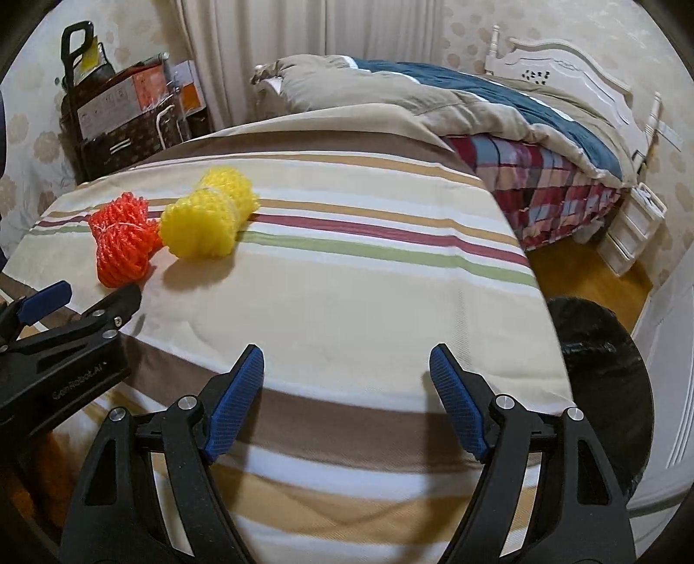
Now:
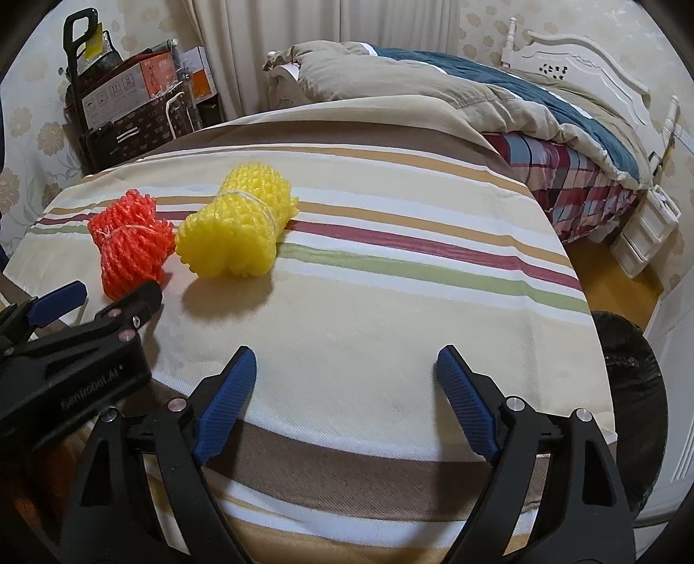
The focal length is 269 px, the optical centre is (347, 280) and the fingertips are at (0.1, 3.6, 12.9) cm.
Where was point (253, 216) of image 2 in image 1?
[216, 204]
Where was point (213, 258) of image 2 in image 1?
[187, 239]
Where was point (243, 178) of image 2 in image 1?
[213, 177]
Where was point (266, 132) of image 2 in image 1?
[242, 142]
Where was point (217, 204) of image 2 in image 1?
[190, 196]
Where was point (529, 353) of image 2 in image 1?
[459, 316]
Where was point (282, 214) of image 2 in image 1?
[243, 206]
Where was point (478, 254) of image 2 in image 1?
[417, 235]
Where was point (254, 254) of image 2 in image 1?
[218, 235]
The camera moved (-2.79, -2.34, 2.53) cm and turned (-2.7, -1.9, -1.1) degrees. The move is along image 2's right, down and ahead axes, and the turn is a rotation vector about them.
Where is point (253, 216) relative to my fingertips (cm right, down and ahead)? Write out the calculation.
Same point in image 1: (216, 204)
Lens distortion: too large to triangulate
Estimated depth ≈ 11.9 cm
Right of the camera ≈ -4.5 cm
Down from the camera ≈ -3.0 cm
From the fingertips = (right, down, depth) − fingertips = (-4.5, -3.0, 11.9) − (0.1, 3.6, 12.9) = (-4.6, -6.6, -1.0) cm
If I closed now, would that point be between the fingertips? no
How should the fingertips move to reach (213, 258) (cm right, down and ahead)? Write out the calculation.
Same point in image 1: (187, 239)
Lens distortion: too large to triangulate
Estimated depth ≈ 12.3 cm
Right of the camera ≈ -6.7 cm
Down from the camera ≈ -1.1 cm
From the fingertips = (right, down, depth) − fingertips = (-6.7, -1.1, 12.3) − (0.1, 3.6, 12.9) = (-6.8, -4.7, -0.6) cm
If I closed now, would that point be between the fingertips? no
